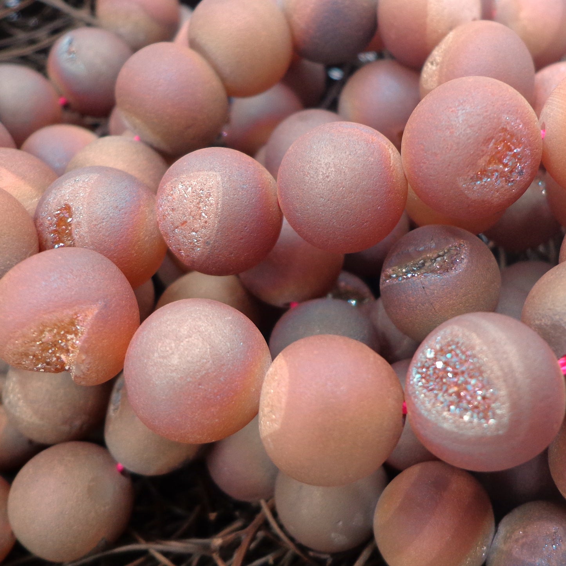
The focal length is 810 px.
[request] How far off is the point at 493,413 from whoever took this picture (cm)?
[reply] 7.0 cm.
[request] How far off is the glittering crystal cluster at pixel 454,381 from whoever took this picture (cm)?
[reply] 7.2 cm.
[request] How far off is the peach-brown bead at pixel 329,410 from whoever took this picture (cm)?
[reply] 7.5 cm.
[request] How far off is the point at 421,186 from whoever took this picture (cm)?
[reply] 8.4 cm.
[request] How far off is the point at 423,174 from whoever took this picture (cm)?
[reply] 8.3 cm.
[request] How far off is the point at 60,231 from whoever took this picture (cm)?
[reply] 9.0 cm.
